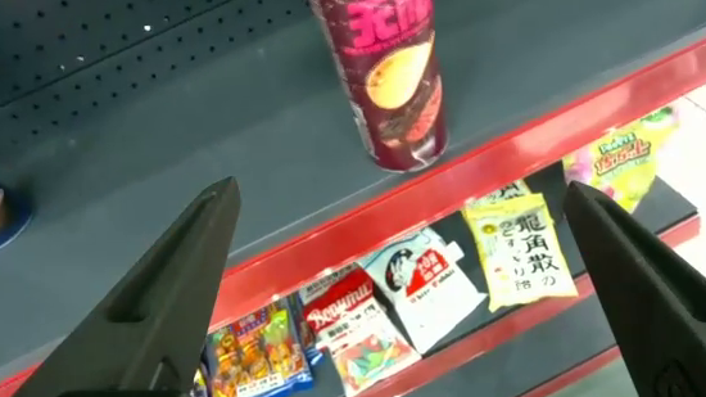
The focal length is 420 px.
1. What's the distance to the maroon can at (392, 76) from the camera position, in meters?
It's 0.253 m away.
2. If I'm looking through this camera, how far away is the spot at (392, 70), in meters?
0.250 m.
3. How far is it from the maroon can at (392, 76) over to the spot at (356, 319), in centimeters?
It's about 48.6 cm.
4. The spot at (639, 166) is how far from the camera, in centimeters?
62.0 cm from the camera.
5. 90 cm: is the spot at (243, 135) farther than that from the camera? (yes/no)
No
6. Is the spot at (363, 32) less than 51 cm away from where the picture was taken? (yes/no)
Yes
